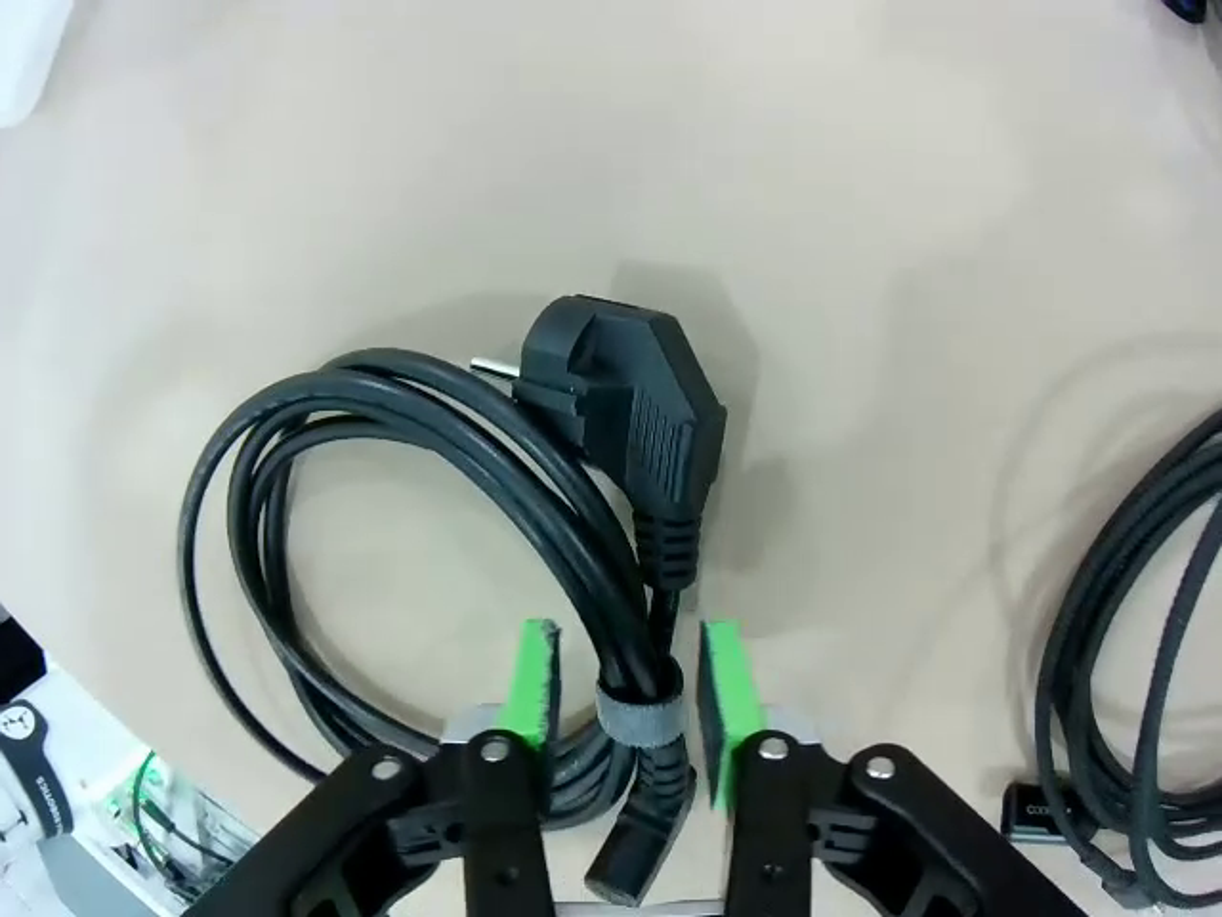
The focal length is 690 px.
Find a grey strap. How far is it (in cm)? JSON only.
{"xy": [634, 719], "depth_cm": 14.5}
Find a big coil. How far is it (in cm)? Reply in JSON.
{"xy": [543, 499], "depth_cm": 13.9}
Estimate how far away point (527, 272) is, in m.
0.161
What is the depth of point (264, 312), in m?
0.186
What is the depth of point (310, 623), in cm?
21.3
